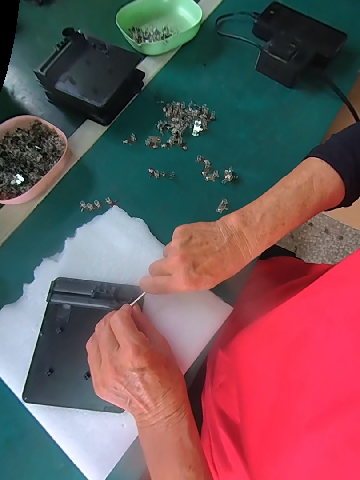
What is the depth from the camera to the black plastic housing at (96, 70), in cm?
39.6
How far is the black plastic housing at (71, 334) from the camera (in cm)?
28.2
